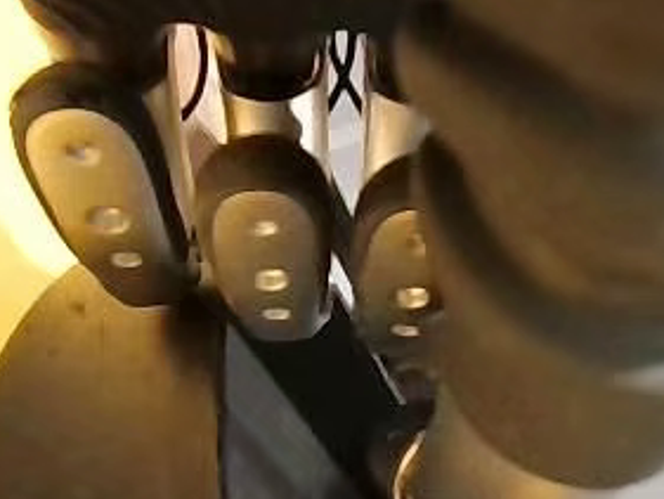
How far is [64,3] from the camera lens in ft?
0.242

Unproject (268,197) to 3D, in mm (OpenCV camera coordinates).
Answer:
(-8, -7, 97)

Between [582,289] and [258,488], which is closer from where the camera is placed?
[582,289]

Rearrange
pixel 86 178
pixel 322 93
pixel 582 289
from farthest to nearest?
pixel 322 93
pixel 86 178
pixel 582 289

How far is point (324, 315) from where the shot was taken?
12.0cm

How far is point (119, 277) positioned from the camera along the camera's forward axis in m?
0.112

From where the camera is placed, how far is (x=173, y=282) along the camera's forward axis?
115 mm

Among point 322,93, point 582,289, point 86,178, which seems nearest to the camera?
point 582,289

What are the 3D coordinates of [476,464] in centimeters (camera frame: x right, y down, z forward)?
(1.7, 2.5, 8.1)

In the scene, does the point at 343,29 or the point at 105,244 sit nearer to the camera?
the point at 343,29

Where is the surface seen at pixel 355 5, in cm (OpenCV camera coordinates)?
(0.2, -2.1, 6.9)

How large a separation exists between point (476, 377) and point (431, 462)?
0.106 ft

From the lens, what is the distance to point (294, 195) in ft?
0.320

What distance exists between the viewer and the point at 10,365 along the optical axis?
0.120 metres

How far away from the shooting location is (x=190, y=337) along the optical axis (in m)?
0.114

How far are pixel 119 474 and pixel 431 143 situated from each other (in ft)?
0.214

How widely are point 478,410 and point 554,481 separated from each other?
1.1cm

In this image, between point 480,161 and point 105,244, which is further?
point 105,244

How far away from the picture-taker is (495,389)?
65 millimetres

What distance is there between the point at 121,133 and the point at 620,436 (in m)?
0.064

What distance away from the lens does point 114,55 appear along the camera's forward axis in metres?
0.081

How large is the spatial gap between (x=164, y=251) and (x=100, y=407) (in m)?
0.026
